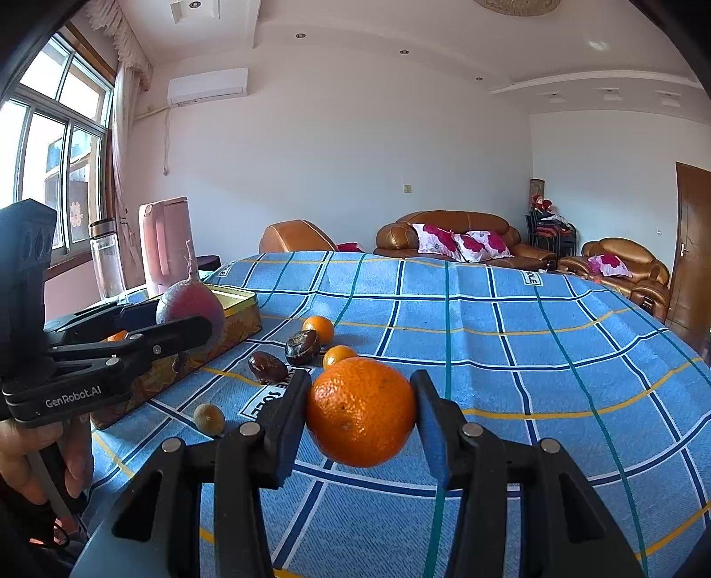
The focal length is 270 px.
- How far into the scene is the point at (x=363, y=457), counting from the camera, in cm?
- Roughly 8.8 cm from the viewpoint.
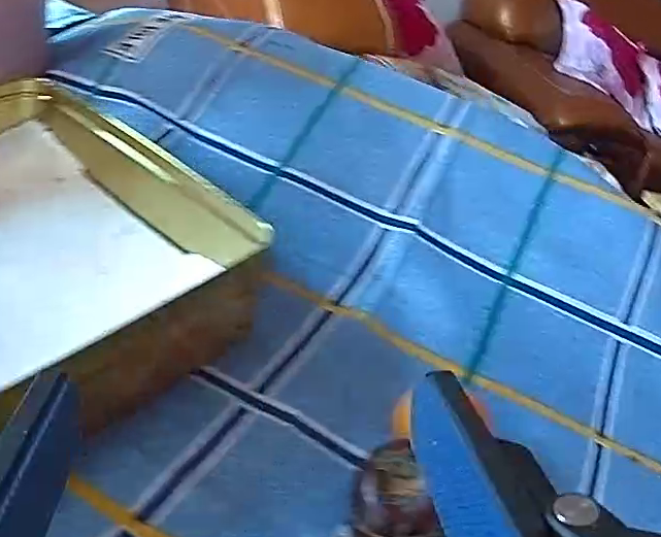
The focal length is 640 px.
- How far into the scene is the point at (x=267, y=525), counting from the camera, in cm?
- Roughly 21.3 cm from the viewpoint.
